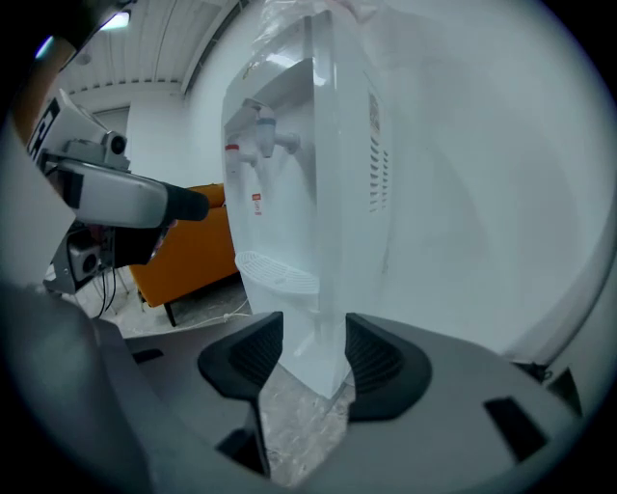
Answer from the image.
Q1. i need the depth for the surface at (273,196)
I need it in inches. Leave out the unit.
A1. 9.3

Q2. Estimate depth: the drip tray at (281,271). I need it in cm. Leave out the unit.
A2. 24.5

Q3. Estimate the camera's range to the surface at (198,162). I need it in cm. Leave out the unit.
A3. 129.1

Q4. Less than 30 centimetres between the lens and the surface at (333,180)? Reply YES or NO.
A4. YES

